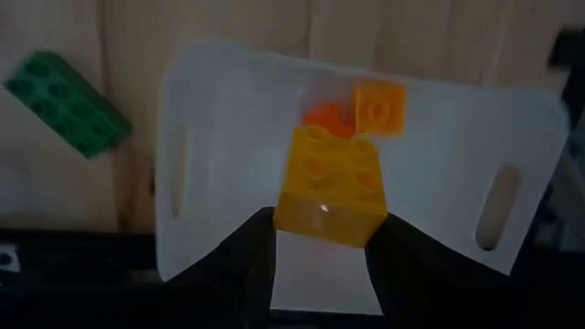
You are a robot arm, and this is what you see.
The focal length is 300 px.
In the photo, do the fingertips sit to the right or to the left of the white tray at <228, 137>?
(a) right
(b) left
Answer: (a)
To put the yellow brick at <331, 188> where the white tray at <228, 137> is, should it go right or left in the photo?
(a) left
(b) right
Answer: (a)
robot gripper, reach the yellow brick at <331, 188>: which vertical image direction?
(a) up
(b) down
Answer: (a)
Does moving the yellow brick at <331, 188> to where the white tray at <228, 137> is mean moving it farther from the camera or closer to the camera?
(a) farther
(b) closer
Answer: (a)
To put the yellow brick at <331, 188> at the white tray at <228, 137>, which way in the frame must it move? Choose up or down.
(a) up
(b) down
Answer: (a)
